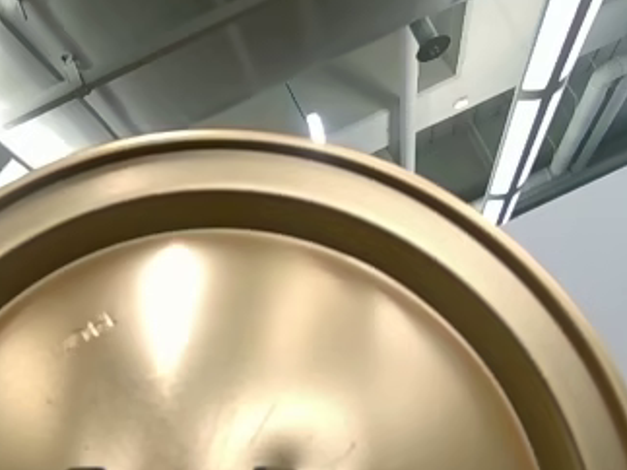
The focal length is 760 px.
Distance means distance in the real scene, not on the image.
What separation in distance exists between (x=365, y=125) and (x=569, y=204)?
9.670ft

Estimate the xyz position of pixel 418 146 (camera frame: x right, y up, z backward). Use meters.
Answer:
(0.534, 0.447, -3.999)

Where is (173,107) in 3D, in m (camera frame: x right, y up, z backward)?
(-0.429, 0.386, -2.337)

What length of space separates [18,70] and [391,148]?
77.92 inches

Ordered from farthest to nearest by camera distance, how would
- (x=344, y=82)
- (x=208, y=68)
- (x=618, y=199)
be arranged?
(x=344, y=82) → (x=208, y=68) → (x=618, y=199)

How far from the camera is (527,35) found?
331.9 centimetres

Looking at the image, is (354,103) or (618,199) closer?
(618,199)

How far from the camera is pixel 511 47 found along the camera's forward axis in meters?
3.353

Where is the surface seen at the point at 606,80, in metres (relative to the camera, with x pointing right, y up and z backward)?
(1.503, 0.786, -4.072)

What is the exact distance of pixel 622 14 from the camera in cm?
382.1

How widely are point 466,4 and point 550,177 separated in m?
2.011

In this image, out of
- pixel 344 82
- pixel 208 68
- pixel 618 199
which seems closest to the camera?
pixel 618 199

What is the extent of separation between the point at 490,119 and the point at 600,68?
650mm

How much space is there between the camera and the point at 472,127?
4042 mm

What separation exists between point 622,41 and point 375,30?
87.18 inches

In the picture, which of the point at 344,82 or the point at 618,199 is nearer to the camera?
the point at 618,199

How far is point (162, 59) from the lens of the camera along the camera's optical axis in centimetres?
212.1

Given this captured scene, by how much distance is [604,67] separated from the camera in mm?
4098

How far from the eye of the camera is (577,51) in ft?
8.980

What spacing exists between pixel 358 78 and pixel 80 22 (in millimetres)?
1315

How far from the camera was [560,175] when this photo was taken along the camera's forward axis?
4.717 m

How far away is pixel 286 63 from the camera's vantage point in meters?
2.354
